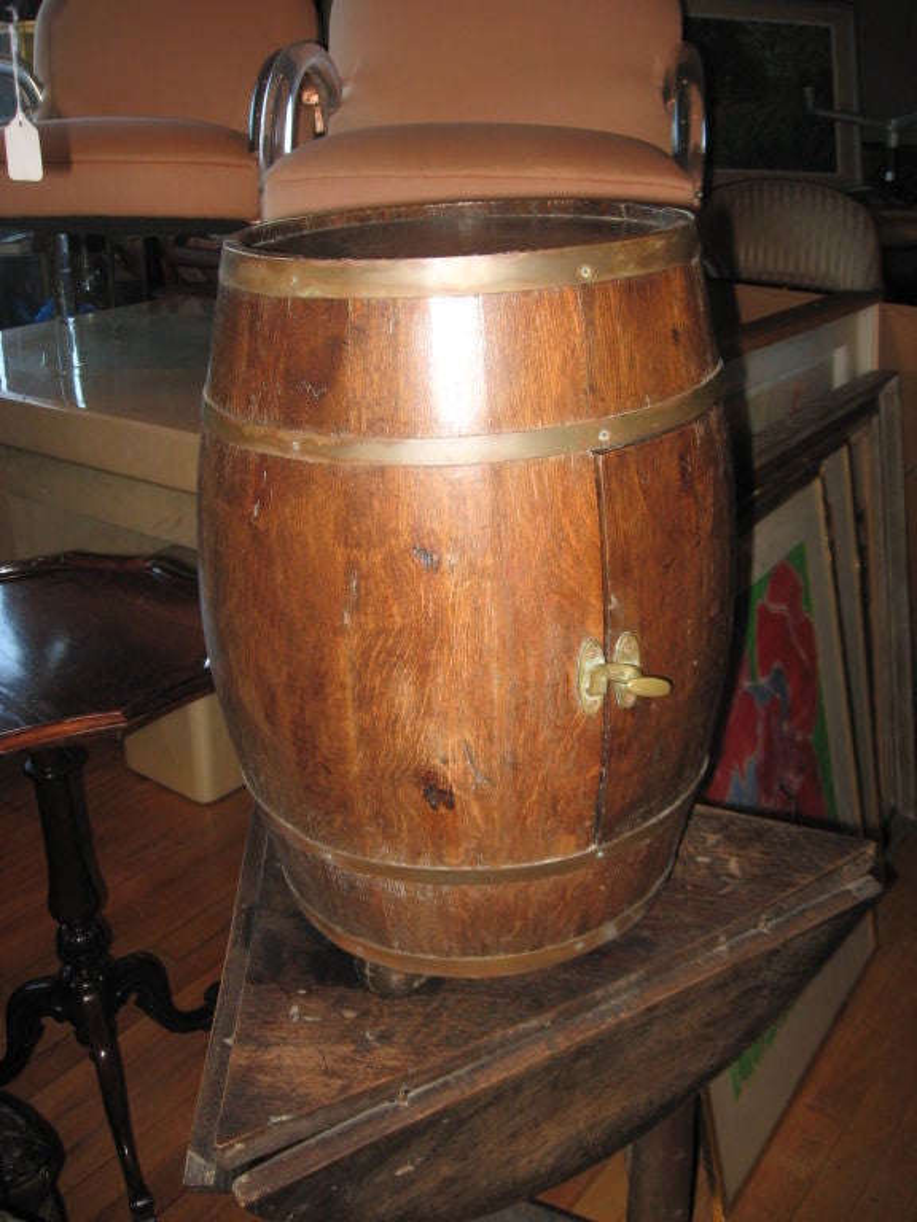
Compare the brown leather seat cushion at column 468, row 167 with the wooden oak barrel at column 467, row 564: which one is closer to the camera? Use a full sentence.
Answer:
Of the brown leather seat cushion at column 468, row 167 and the wooden oak barrel at column 467, row 564, the shallower in depth is the wooden oak barrel.
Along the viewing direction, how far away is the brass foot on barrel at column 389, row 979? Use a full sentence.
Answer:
From the viewpoint of this photo, the brass foot on barrel at column 389, row 979 is 1.36 meters away.
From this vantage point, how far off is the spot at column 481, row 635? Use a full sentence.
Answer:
The depth of the spot at column 481, row 635 is 1.25 meters.
